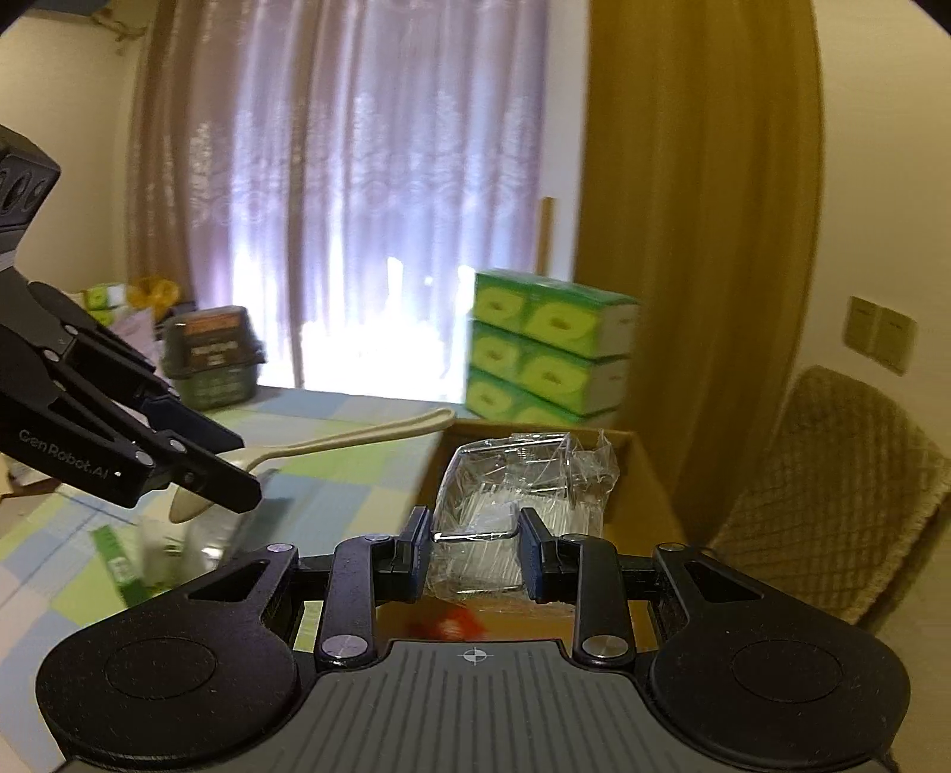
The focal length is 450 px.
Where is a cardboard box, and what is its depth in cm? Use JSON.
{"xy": [639, 516], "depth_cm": 42.0}
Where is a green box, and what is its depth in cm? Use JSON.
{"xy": [589, 323], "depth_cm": 56.3}
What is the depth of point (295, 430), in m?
0.705
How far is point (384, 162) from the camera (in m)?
1.411
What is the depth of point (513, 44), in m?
1.174
